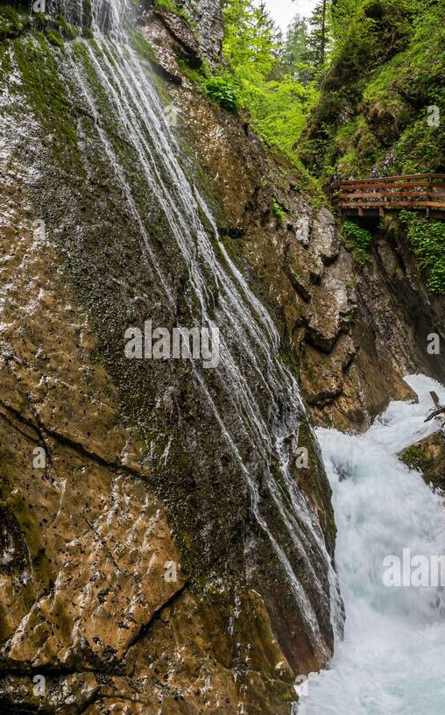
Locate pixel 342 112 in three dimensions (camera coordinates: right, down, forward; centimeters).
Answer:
(434, -900, 2364)

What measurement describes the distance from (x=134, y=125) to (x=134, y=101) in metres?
0.75

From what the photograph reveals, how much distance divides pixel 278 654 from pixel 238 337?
4740mm

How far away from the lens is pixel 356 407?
14.7 metres

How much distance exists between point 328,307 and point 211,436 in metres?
7.62

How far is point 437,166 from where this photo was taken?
1849 cm

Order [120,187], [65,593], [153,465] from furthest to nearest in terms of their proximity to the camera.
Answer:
1. [120,187]
2. [153,465]
3. [65,593]

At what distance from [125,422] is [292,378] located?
4.70m

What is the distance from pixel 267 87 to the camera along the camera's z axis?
24.7 meters

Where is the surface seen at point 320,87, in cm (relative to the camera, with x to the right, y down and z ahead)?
(381, -1073, 2549)

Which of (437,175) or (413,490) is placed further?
(437,175)

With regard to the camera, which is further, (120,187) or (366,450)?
(366,450)

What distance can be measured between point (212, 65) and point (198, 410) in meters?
9.88

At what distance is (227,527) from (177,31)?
10580 mm

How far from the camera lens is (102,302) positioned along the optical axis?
791 cm

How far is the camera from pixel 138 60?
11.8 meters

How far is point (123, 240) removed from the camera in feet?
28.6

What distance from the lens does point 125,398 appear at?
24.9ft

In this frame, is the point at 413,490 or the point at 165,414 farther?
the point at 413,490

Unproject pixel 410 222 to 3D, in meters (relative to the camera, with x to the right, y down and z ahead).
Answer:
(4.99, -3.58, 17.21)

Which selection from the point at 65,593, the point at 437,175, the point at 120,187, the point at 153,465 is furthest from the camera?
the point at 437,175

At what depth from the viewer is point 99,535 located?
665 centimetres

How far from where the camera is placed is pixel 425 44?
20747 millimetres
